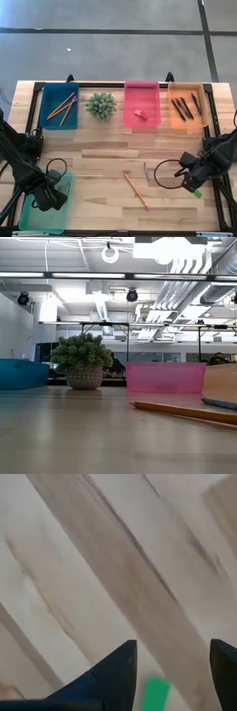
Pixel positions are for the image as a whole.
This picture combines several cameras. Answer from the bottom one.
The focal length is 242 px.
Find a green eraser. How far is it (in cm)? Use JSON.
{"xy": [154, 700], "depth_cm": 21.3}
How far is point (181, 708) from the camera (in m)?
0.216
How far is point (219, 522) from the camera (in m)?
0.175
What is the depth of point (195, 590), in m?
0.189
